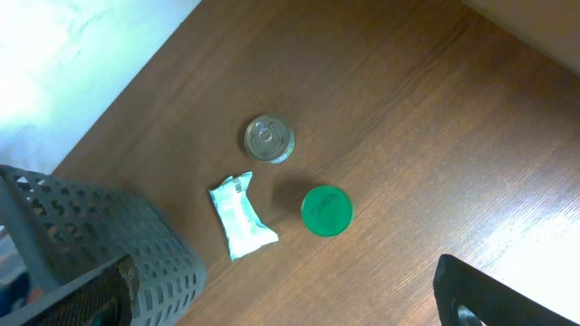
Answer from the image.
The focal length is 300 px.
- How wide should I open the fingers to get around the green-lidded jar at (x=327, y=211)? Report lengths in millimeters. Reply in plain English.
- A gripper closing on the green-lidded jar at (x=327, y=211) needs an opening of about 67 mm.
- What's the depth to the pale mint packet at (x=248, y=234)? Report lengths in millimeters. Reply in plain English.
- The camera depth at the pale mint packet at (x=248, y=234) is 453 mm.
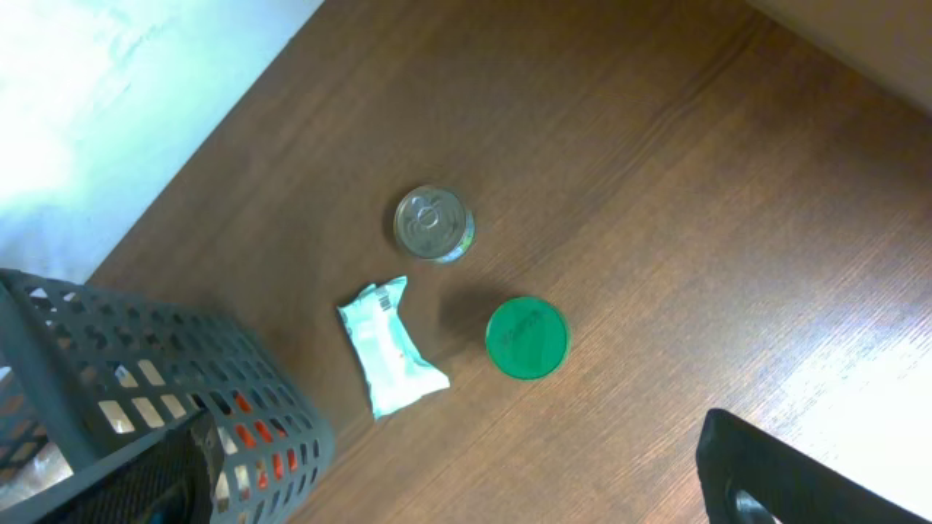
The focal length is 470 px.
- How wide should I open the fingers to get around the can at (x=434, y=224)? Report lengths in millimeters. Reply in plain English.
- A gripper closing on the can at (x=434, y=224) needs an opening of about 81 mm.
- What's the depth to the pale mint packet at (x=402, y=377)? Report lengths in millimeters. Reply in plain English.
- The camera depth at the pale mint packet at (x=402, y=377) is 451 mm.
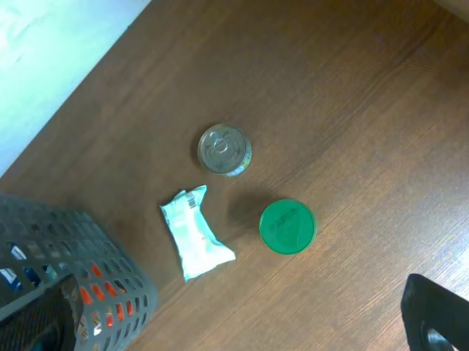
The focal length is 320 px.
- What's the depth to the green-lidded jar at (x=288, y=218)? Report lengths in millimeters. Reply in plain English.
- The camera depth at the green-lidded jar at (x=288, y=218) is 376 mm.
